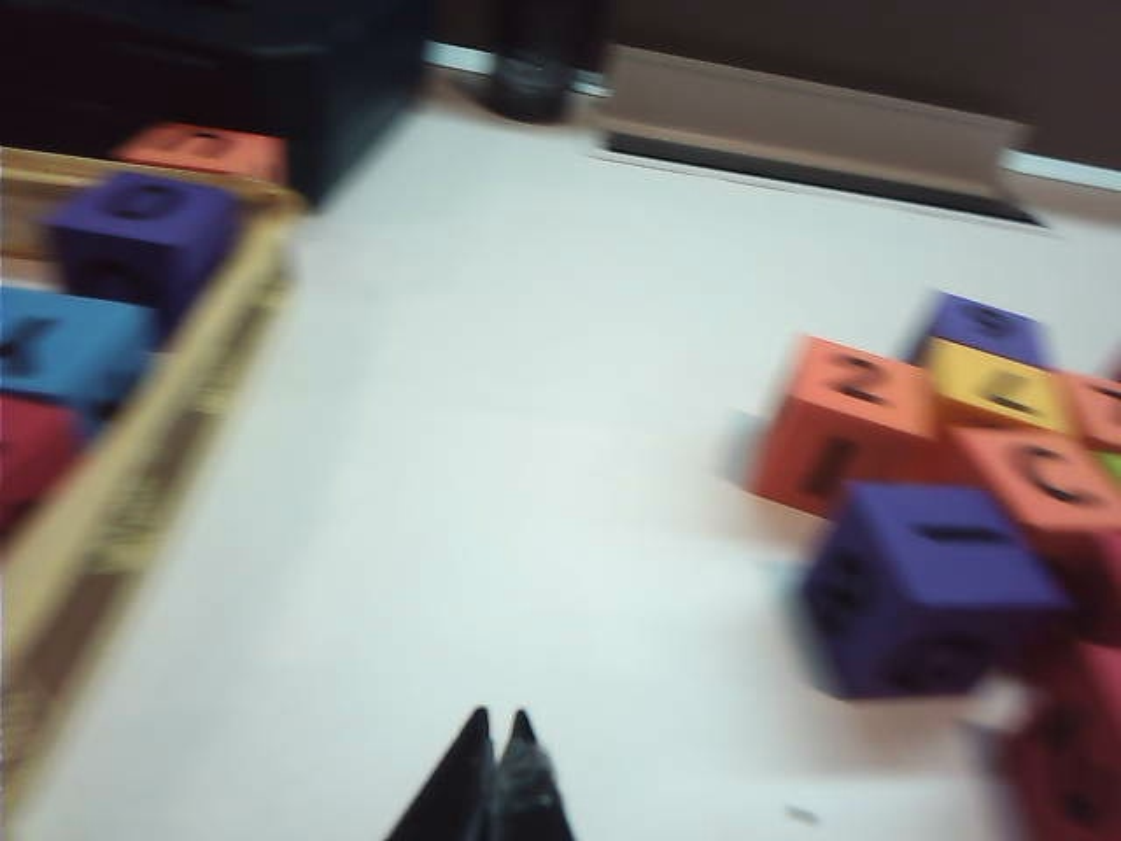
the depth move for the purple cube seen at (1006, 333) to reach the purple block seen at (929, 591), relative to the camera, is closer
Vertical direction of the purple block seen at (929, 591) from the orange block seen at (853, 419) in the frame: down
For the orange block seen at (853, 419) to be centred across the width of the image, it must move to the left.
